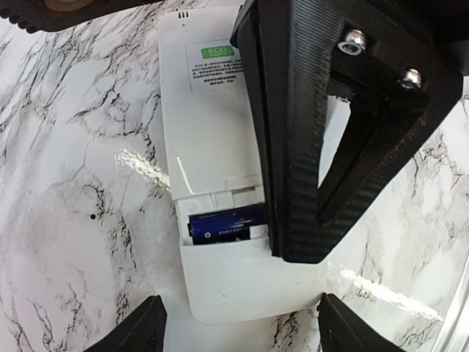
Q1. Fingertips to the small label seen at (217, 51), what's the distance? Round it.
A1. around 0.11 meters

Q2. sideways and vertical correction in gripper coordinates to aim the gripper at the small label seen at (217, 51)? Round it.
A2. left: 0.01 meters, up: 0.10 meters

